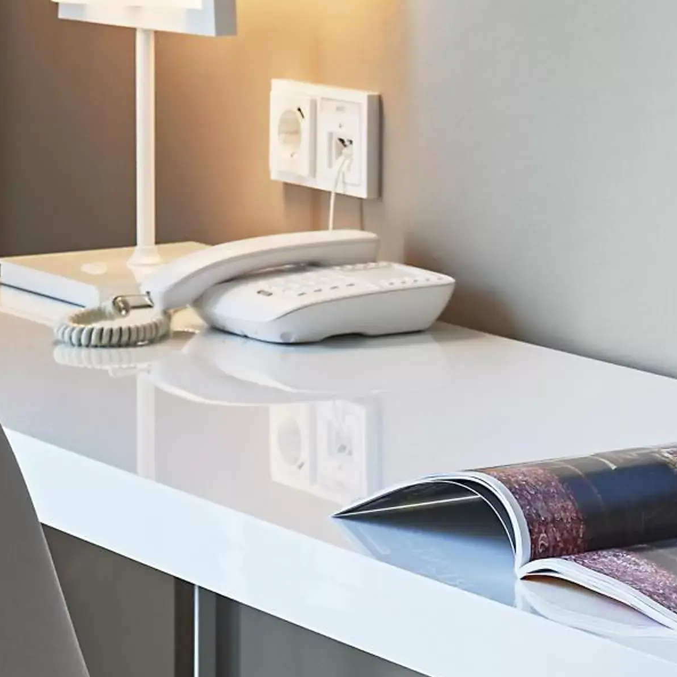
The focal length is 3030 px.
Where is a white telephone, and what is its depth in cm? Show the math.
Location: (271, 292)
Opposite edges: (62, 320), (449, 278)
Span in the image = √((449 − 62)² + (320 − 278)²) = 389 px
Actual span ≈ 26.9 cm
Distance = focal length × actual span ÷ span in the image = 3030 × 26.9 ÷ 389 = 209.5 cm
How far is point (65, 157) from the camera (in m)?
2.681
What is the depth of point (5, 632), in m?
1.333
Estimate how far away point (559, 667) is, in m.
1.413
